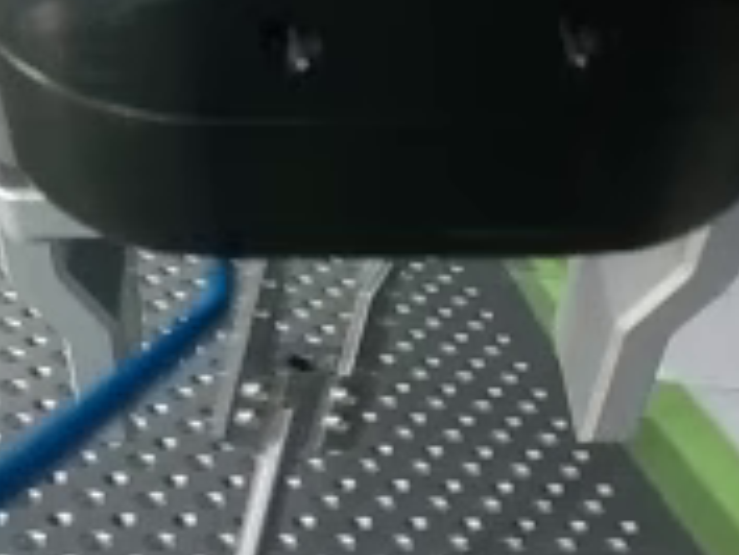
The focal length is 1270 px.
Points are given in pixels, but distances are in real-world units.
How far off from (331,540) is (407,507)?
34 millimetres

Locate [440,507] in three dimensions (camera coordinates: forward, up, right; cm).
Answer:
(43.9, -8.0, 2.5)

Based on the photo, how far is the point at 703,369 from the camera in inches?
22.58

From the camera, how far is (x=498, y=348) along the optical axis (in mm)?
544

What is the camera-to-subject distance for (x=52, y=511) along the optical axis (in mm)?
385

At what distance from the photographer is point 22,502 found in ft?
1.254

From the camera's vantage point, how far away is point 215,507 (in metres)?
0.411

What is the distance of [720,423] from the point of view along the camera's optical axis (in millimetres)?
533

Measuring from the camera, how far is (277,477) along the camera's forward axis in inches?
10.76

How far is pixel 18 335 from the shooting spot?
18.28 inches

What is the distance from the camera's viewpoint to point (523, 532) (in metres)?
0.435

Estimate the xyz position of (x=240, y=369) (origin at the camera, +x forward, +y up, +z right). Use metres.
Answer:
(0.258, -0.019, -0.026)

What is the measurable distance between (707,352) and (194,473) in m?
0.273

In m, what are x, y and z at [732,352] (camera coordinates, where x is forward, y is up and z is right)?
(0.597, -0.035, 0.165)
